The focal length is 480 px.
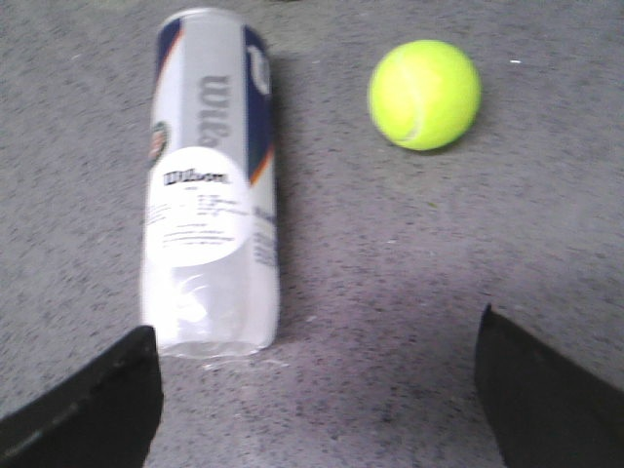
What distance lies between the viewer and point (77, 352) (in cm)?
30.6

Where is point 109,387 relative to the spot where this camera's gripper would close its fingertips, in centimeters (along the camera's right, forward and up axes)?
(-4.0, -2.7, 0.2)

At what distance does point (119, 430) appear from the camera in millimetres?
93

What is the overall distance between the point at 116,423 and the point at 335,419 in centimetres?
20.1

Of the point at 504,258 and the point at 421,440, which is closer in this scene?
the point at 421,440

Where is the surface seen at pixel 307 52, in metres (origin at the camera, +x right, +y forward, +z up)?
(-0.001, 0.378, 0.134)

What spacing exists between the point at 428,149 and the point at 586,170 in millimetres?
99

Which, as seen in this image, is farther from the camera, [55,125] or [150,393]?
[55,125]

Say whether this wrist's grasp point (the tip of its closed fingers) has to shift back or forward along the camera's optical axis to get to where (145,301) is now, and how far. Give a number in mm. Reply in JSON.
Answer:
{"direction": "forward", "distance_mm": 129}

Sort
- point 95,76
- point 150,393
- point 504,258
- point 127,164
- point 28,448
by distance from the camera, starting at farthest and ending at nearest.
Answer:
point 95,76 > point 127,164 > point 504,258 > point 150,393 > point 28,448

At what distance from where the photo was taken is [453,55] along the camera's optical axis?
0.29 meters

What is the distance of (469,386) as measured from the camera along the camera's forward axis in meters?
0.27

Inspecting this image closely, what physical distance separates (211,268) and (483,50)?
26.0cm

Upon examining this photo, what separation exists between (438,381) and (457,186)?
0.409 ft

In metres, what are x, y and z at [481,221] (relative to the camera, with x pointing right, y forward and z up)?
(0.109, 0.306, 0.001)

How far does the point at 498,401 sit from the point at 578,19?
0.35 m

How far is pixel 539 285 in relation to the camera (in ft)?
0.94

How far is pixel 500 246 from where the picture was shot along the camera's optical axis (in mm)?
299

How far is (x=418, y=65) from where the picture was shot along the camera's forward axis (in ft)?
0.93

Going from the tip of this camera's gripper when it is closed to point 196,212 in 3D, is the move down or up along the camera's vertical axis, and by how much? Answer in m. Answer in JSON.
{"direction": "up", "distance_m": 0.038}

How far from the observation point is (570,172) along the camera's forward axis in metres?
0.31

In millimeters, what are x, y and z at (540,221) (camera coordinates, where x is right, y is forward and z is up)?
(144, 301, 1)

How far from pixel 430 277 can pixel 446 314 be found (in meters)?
0.02

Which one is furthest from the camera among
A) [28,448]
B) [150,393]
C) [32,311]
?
[32,311]

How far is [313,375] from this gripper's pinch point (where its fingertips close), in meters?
0.18

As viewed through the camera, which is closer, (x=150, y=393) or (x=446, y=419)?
(x=150, y=393)

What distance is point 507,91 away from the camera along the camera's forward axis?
1.120 ft
